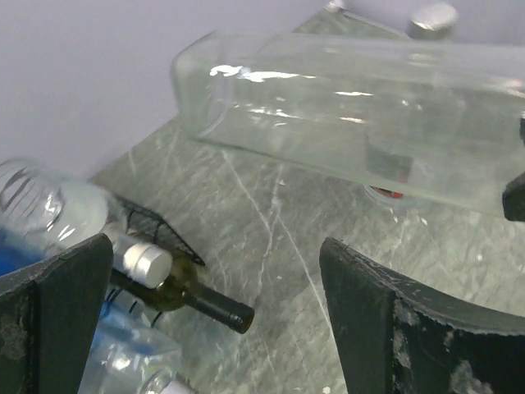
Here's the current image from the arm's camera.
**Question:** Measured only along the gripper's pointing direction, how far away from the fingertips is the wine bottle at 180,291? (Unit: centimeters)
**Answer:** about 9 cm

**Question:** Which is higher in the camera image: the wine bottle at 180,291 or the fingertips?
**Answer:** the fingertips

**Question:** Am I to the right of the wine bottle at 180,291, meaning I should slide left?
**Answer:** yes

